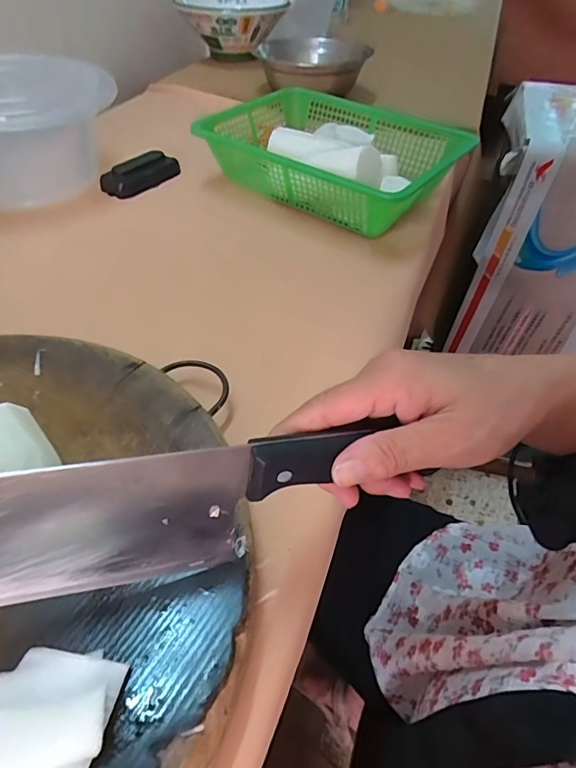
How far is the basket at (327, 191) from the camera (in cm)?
62.7
